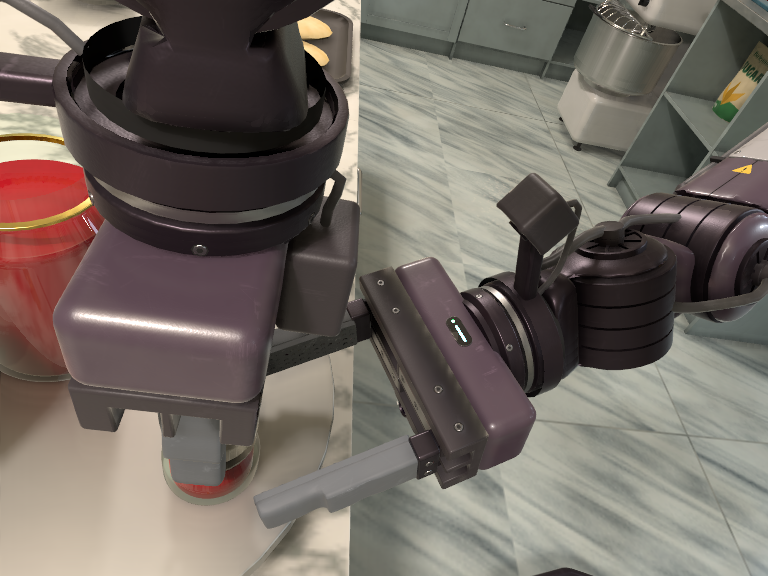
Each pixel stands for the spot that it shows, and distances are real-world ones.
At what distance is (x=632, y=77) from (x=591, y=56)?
203 millimetres

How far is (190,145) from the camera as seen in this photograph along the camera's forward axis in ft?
0.389

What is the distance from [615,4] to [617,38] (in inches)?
8.52

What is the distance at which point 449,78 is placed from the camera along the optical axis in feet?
9.871

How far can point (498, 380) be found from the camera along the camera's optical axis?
0.860 feet

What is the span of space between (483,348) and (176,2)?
8.41 inches

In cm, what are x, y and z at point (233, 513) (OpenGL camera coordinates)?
(-7.2, -10.8, -26.5)

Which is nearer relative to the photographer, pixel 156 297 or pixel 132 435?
pixel 156 297

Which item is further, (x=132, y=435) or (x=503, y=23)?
(x=503, y=23)

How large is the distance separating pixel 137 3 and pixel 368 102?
2650mm

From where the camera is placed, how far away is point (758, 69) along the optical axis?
2016 millimetres

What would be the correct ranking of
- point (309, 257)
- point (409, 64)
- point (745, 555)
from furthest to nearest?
point (409, 64) > point (745, 555) > point (309, 257)

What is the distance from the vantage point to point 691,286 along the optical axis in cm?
31.9

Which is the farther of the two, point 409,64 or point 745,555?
point 409,64

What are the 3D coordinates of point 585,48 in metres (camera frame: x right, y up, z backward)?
(0.915, 1.088, -2.507)

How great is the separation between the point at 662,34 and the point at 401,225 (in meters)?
1.664

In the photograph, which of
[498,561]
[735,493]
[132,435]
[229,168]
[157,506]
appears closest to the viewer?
[229,168]

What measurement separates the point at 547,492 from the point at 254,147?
143.8cm

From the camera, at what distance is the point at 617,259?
29.1cm

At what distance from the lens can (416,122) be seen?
2.579m

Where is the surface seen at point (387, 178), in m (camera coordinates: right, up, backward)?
(0.014, 0.437, -2.202)

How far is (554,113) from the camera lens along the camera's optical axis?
2985 mm

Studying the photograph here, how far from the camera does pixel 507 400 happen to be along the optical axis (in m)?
0.256
